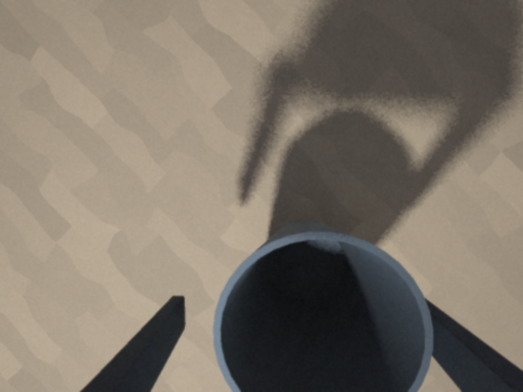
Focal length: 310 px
With respect to the gripper tips, the lateral displacement of the cup is two centimetres right.
Measured against the spot at pixel <106, 25> and the spot at pixel <496, 266>, the gripper tips sit closer to the spot at pixel <496, 266>.
Along the gripper's pointing direction, the cup lies ahead of the fingertips by five centimetres.
Distance from the fingertips to the spot at pixel <504, 41>: twenty-one centimetres.
Aligning the fingers with the cup, as seen in the wrist camera, takes a vertical move of three centimetres down.
